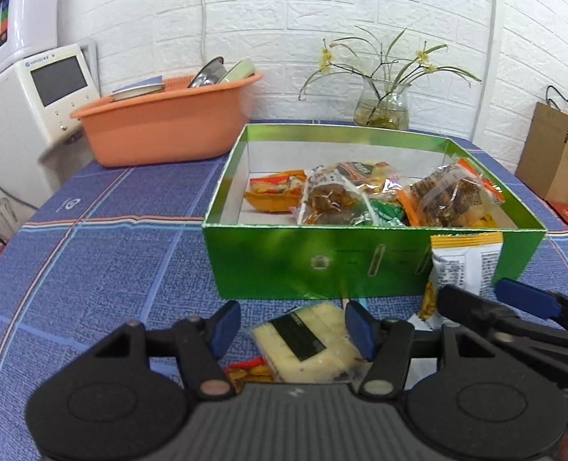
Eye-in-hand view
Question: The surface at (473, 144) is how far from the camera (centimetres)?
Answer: roughly 54.0 cm

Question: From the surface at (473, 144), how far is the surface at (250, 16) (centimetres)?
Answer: roughly 58.5 cm

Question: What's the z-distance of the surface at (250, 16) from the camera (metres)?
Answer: roughly 0.445 m

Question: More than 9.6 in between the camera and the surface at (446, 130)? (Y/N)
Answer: Y

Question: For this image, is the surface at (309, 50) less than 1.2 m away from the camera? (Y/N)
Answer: Y

